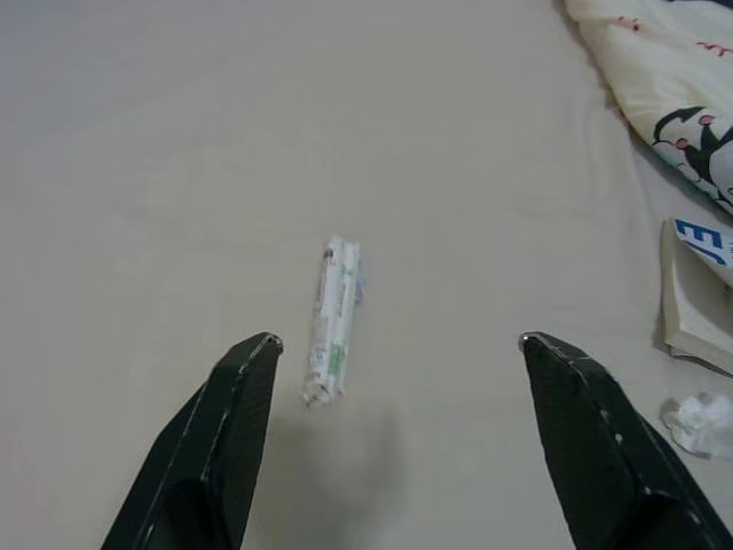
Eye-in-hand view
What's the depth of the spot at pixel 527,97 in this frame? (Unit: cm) Roughly 53.3 centimetres from the viewpoint.
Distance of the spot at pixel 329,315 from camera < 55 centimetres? Yes.
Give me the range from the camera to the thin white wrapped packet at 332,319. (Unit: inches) Approximately 14.3 inches.
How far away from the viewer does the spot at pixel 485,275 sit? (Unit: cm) Roughly 40.3 centimetres from the viewpoint.
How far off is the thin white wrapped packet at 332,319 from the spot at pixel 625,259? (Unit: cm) Close to 26.9 centimetres.
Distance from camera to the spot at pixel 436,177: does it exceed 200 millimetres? Yes.
